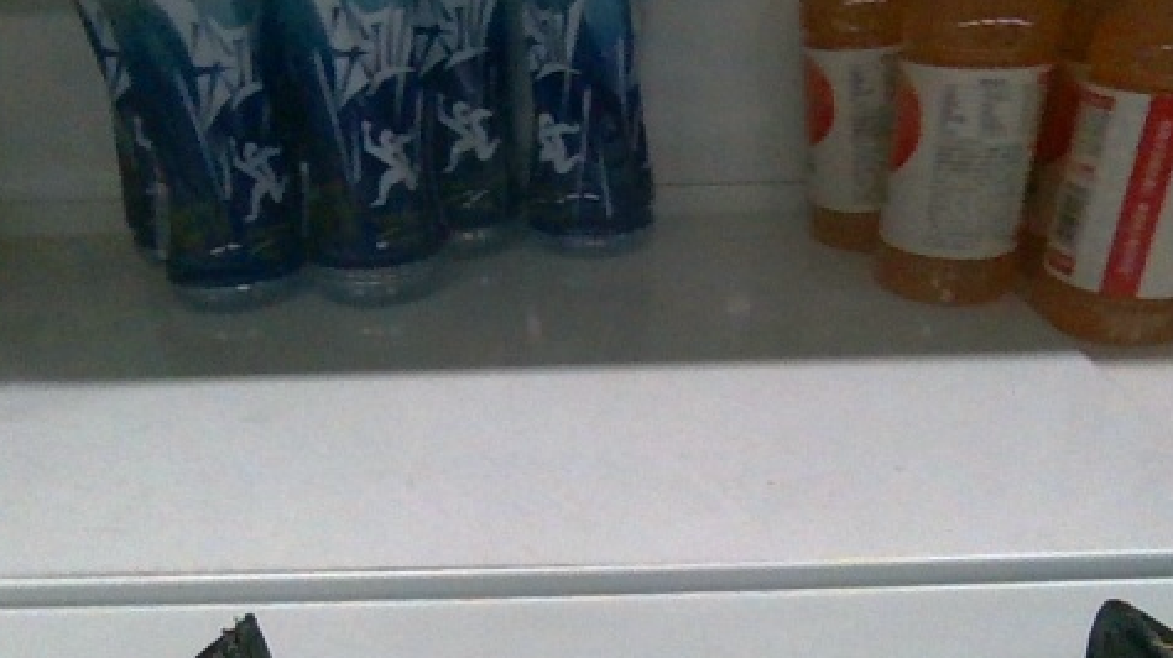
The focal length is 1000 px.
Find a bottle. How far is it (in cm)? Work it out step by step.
Location: (988, 13)
Edges: (905, 52), (1047, 73)
Span in pixels = √((1047 - 905)² + (73 - 52)²) = 144 px
True span ≈ 5.7 cm
Depth = focal length × true span / span in pixels = 1000 × 5.7 / 144 = 39.6 cm
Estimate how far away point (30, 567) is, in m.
0.300
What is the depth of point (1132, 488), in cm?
32.3
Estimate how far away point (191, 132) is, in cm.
43.6
